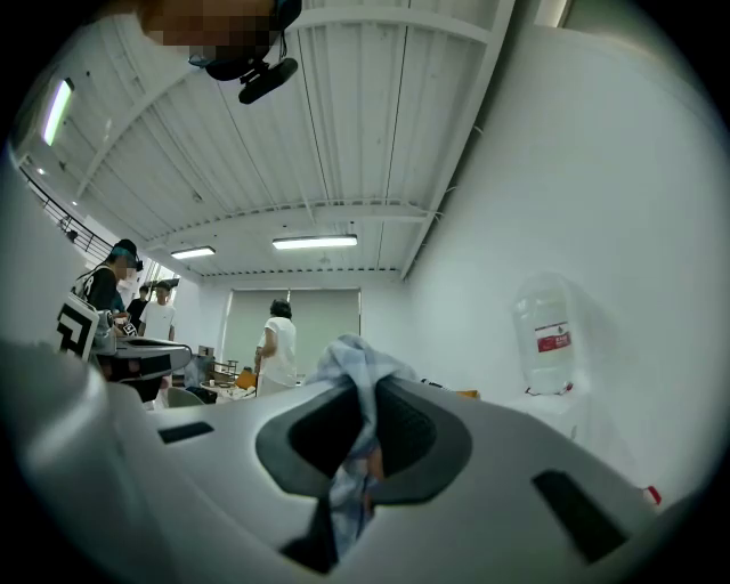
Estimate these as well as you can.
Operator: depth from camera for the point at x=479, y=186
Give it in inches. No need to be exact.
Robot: The point at x=479, y=186 sits about 48 inches away.
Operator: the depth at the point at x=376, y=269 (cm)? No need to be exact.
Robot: Close to 407 centimetres.
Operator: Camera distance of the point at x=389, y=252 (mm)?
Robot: Estimated at 3349 millimetres.
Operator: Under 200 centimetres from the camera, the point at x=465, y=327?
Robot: yes
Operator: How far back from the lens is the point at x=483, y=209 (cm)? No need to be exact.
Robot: Estimated at 124 centimetres.
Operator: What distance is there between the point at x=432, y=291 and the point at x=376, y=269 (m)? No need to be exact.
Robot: Straight line: 1.84 metres.
